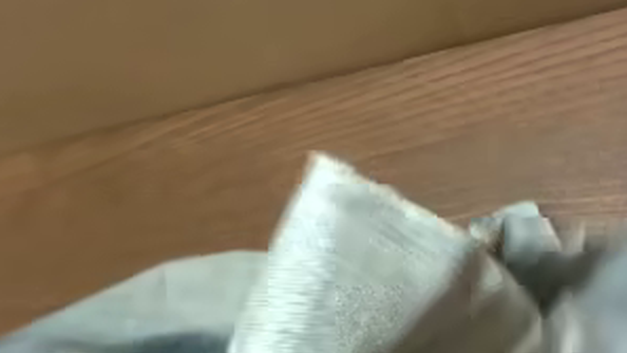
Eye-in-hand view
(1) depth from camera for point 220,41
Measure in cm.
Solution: 52.3 cm
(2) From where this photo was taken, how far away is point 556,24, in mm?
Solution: 506 mm
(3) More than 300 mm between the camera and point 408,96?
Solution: Yes
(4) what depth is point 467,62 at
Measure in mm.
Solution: 522 mm
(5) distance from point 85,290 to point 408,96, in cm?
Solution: 32.9 cm
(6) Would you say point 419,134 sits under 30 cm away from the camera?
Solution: No
